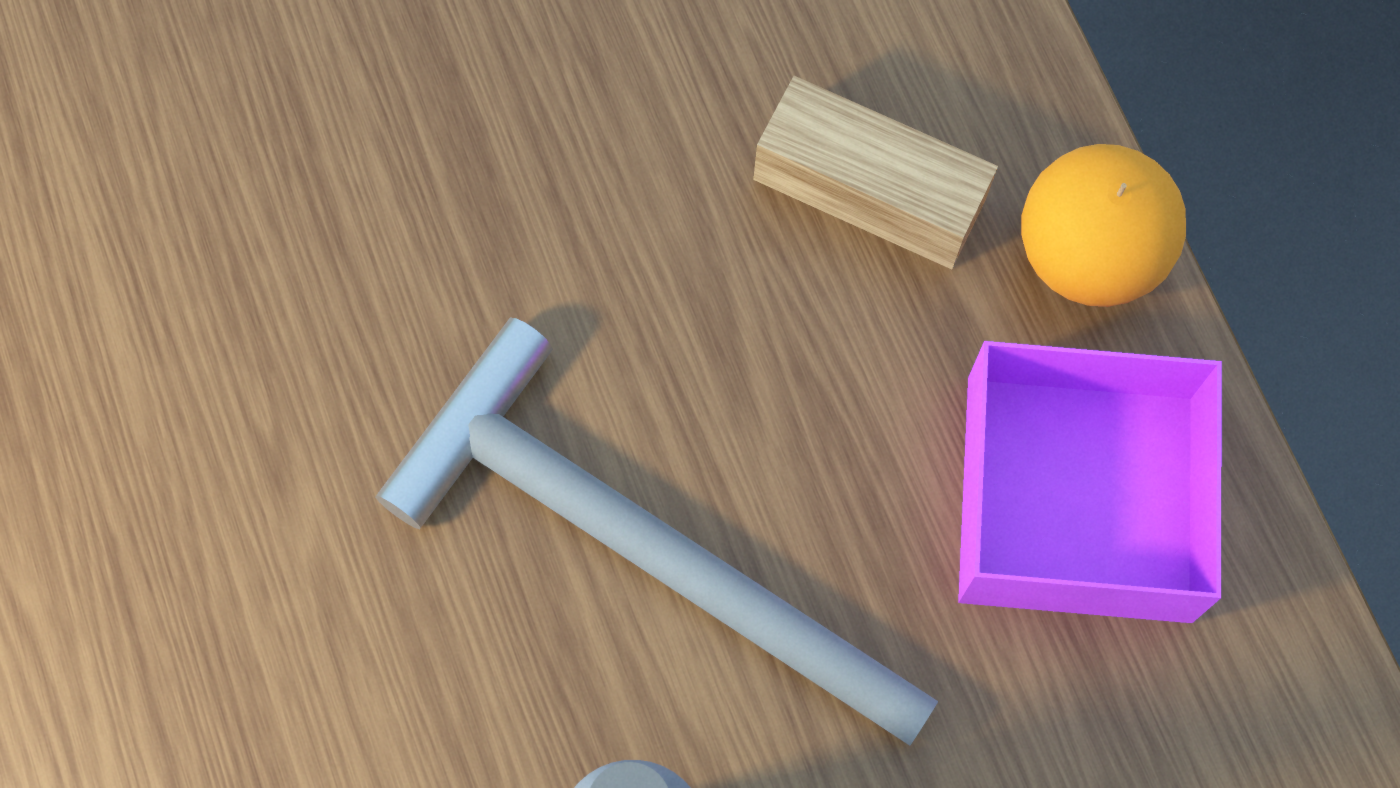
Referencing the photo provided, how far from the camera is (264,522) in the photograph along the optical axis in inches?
38.84

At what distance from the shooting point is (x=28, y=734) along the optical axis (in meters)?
0.951

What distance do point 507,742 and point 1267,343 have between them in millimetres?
1149

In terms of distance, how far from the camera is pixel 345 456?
0.998 m

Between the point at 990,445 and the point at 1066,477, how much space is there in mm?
40

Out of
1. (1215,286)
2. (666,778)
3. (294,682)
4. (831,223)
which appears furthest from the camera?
(1215,286)

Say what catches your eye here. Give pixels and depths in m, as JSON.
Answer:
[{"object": "block", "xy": [873, 172], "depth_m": 1.008}]

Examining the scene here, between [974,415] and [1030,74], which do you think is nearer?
[974,415]

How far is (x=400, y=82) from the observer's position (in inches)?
41.91

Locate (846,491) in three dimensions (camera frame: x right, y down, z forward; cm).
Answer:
(7.2, 4.8, 99.7)

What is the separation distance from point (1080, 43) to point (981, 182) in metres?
0.126

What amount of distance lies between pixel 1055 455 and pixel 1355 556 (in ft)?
3.074

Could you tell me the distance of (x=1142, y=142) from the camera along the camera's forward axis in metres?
1.963

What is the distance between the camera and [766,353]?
3.345ft

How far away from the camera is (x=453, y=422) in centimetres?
97.7

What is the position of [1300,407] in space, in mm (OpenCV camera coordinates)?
(554, 12, 1879)

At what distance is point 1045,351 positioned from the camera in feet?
3.175

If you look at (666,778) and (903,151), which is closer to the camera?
(666,778)
